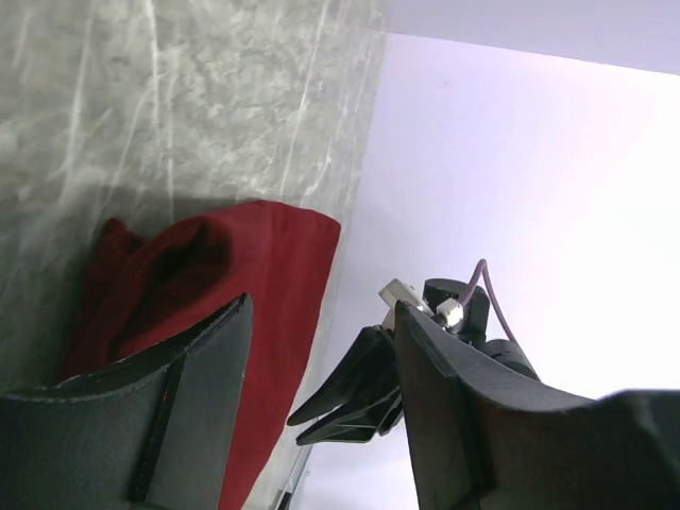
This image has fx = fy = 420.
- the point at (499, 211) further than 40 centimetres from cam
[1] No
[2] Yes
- [2]
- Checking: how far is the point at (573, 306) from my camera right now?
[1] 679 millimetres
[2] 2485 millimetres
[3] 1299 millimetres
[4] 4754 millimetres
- [1]
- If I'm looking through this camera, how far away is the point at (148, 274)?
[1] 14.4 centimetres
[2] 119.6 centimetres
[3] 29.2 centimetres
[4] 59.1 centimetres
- [1]
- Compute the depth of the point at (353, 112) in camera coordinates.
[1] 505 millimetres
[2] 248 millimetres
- [1]
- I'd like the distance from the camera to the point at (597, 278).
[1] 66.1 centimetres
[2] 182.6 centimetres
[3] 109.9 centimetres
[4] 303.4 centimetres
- [1]
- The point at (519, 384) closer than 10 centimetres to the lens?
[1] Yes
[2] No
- [1]
